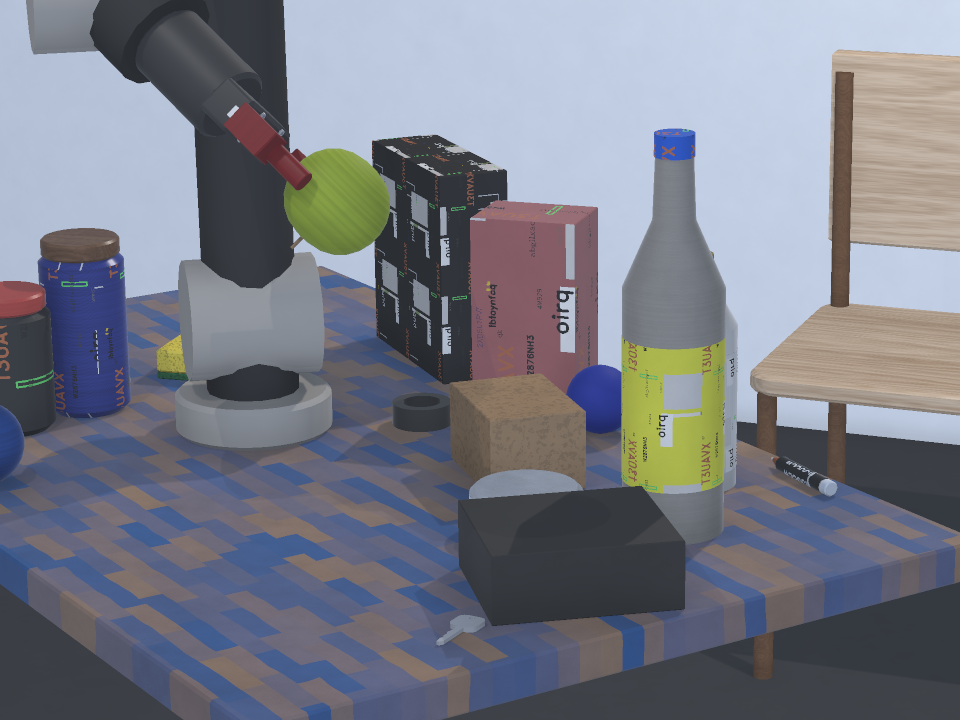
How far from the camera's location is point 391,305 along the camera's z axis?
8.545 feet

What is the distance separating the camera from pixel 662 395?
6.805ft

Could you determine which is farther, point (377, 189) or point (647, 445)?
point (647, 445)

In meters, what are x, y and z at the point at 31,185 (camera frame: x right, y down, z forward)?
(-0.905, -0.352, 5.777)

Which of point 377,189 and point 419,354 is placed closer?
point 377,189

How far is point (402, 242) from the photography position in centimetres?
255.7

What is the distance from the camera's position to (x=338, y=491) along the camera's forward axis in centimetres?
223.3

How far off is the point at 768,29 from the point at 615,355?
696 mm

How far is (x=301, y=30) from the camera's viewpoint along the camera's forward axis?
17.890 ft

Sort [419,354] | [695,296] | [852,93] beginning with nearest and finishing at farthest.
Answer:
[695,296]
[419,354]
[852,93]

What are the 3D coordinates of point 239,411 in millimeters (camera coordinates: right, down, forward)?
(-195, 42, 2323)

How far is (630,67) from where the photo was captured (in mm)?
5219

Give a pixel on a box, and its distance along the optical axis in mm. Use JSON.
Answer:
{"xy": [570, 555], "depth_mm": 1953}

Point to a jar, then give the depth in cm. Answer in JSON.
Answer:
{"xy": [86, 320], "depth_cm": 239.5}

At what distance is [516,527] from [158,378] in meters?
0.63

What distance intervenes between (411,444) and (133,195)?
3431 mm

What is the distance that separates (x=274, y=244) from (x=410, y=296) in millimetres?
257

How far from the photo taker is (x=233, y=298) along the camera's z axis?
231.5cm

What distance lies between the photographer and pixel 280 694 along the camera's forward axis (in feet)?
6.06
